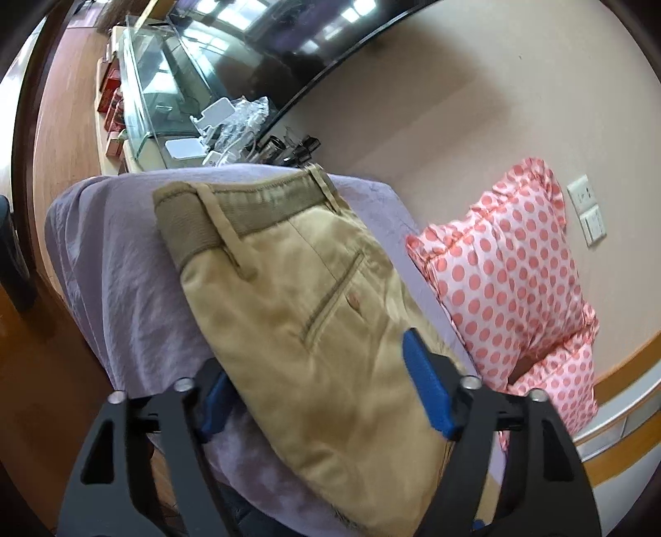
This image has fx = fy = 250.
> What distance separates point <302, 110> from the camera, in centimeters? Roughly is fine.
69 centimeters
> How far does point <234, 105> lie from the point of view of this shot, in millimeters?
475 millimeters
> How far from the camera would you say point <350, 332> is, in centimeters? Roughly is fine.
17 centimeters
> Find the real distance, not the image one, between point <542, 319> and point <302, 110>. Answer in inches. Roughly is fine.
36 inches
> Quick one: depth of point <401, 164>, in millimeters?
627 millimeters
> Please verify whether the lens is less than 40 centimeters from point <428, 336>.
yes
